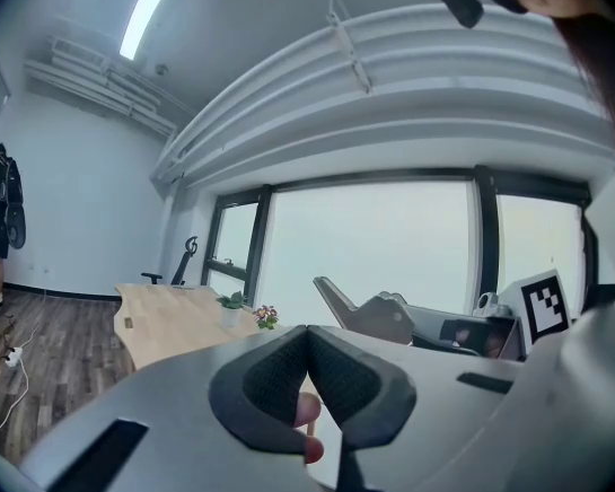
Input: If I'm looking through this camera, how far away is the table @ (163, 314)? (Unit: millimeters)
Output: About 654mm
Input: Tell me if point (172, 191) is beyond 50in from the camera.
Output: Yes
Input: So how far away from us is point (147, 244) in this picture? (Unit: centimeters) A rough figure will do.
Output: About 206cm
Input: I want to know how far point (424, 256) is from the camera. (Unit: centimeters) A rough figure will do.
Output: About 92cm
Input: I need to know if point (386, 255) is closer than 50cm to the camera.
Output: No
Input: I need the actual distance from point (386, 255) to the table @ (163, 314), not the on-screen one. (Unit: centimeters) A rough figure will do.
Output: About 131cm
